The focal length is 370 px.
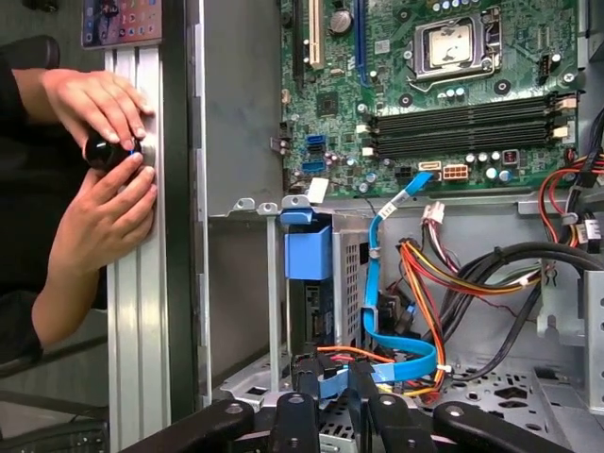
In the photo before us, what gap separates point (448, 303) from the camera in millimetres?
276

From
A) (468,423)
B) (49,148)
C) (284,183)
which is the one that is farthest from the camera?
(49,148)

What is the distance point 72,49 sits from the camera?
5.405 ft

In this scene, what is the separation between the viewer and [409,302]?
343 millimetres

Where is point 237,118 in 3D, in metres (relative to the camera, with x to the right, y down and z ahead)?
(-0.054, -0.095, 0.313)

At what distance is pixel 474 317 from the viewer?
32.2 cm

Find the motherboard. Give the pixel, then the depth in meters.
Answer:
[434,85], 0.320 meters

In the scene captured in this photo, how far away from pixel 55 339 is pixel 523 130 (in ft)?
2.29

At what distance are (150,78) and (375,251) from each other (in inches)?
14.80

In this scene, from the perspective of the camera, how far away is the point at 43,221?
2.057 feet

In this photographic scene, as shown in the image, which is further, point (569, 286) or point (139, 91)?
point (139, 91)

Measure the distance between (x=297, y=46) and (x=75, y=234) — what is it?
34.6 centimetres

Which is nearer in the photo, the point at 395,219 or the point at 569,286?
the point at 569,286

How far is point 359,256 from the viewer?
267mm

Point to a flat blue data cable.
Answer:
(373,283)

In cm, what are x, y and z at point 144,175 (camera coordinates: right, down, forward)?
(-19.1, -6.8, 45.4)

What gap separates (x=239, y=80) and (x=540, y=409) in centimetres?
33.3

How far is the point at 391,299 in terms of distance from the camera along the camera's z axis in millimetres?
321

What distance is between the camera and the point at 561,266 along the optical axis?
0.25 m

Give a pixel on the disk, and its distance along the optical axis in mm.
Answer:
(311, 311), 219 mm
